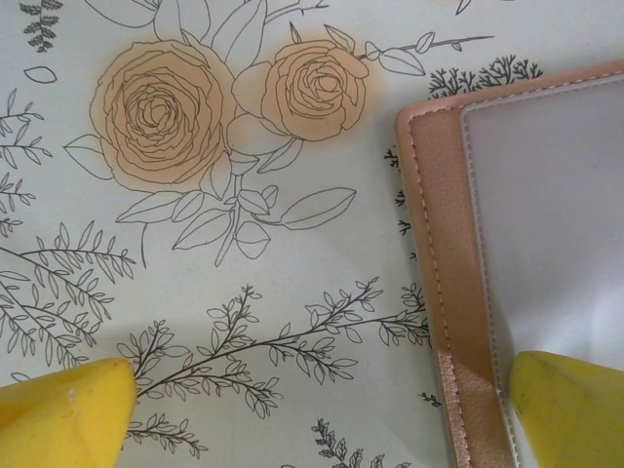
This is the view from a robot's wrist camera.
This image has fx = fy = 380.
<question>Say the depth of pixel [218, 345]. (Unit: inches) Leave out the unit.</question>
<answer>4.0</answer>
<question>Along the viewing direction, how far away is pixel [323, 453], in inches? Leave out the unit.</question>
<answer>4.0</answer>
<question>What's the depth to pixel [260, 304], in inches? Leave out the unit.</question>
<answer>4.0</answer>
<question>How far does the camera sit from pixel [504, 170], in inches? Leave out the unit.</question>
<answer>3.6</answer>
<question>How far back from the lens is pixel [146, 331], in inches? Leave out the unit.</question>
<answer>4.1</answer>
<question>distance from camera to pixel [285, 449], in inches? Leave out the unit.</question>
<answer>4.0</answer>
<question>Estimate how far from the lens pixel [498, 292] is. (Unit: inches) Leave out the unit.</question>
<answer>3.7</answer>
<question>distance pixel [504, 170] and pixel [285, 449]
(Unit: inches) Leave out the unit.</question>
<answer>3.6</answer>
